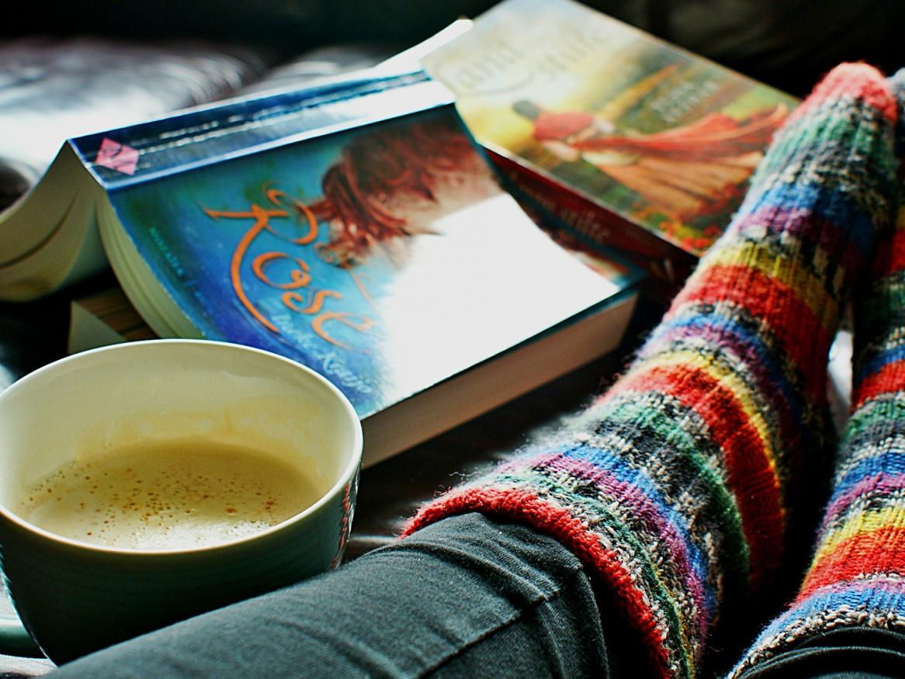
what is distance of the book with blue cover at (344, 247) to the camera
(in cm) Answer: 47.0 cm
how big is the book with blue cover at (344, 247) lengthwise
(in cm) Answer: 20.0 cm
